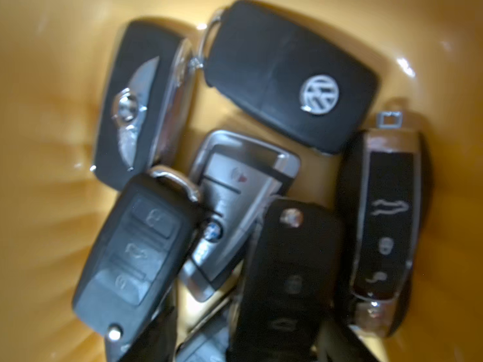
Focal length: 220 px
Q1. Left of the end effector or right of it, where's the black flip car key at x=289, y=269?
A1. right

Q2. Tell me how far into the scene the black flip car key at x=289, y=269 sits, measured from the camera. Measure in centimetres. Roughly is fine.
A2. 8 cm

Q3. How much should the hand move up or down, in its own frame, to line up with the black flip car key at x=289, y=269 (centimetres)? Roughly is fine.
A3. 3 cm up

